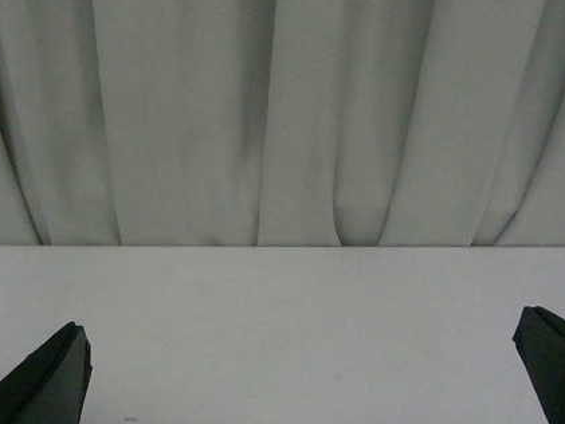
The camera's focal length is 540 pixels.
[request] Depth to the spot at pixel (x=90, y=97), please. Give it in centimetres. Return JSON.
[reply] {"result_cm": 46.0}
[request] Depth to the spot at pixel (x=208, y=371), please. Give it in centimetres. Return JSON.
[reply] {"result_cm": 42.7}
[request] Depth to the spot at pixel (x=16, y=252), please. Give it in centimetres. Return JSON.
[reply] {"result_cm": 54.7}
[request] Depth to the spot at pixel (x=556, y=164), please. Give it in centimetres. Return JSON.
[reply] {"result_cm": 51.5}
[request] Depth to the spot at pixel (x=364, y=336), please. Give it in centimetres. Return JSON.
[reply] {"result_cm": 47.3}
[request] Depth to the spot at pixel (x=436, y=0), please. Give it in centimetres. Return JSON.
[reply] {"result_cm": 41.3}
